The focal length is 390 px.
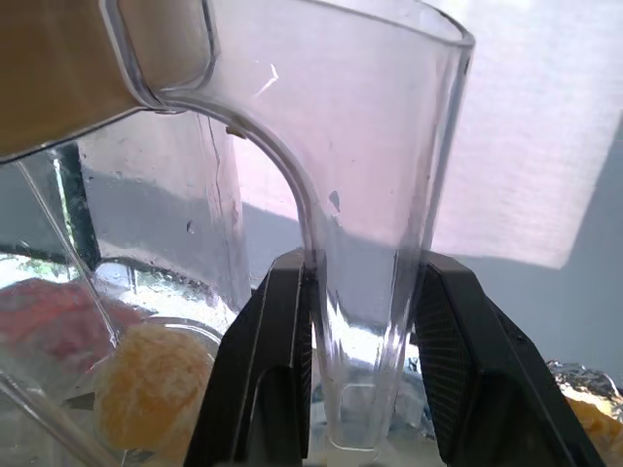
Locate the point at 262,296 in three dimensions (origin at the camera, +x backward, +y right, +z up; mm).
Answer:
(-72, -8, -12)

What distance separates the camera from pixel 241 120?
0.238 ft

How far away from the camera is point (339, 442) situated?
4.16 inches

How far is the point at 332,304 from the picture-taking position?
0.09m

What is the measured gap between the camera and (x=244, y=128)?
73mm

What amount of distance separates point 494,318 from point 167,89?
2.83 inches

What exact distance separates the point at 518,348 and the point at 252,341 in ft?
0.14

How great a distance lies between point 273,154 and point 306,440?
5.5 cm

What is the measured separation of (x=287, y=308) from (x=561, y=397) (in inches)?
1.81

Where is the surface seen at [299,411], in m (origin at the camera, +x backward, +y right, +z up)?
(-0.067, -0.001, -0.031)

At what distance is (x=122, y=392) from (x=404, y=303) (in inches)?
3.19

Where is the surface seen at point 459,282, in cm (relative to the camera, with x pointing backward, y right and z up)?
(-7.4, 2.9, -1.0)

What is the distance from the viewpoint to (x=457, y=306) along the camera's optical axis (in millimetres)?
70

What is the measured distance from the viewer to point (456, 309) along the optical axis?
70mm

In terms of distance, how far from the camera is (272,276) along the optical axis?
0.249 ft

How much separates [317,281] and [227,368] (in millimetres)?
27

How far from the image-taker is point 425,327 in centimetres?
8.1

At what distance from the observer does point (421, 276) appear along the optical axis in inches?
3.12
